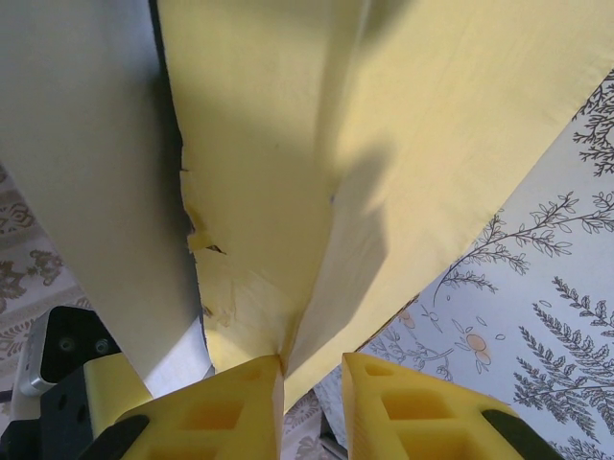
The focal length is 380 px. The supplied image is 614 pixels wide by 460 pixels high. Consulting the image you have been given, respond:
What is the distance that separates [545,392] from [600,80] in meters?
0.15

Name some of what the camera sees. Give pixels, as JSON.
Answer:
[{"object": "yellow panel", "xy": [384, 144]}]

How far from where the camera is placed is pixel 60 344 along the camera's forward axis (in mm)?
191

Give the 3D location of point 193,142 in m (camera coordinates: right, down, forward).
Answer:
(-0.020, -0.015, 0.063)

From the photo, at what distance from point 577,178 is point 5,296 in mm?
568

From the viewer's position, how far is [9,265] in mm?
452

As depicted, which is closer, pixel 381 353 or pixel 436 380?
pixel 436 380

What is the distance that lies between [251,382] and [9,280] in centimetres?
51.6

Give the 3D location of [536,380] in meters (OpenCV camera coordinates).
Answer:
(0.118, 0.079, 0.193)

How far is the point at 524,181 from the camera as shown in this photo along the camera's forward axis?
0.16 metres

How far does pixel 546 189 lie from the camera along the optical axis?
151 mm

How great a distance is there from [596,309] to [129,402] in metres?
0.18

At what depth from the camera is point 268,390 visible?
0.233 ft

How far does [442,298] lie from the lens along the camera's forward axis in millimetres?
227

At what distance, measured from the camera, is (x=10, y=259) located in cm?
45.4

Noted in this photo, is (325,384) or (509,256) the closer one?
(509,256)

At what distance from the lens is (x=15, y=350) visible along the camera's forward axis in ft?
1.45

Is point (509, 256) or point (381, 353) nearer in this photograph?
point (509, 256)
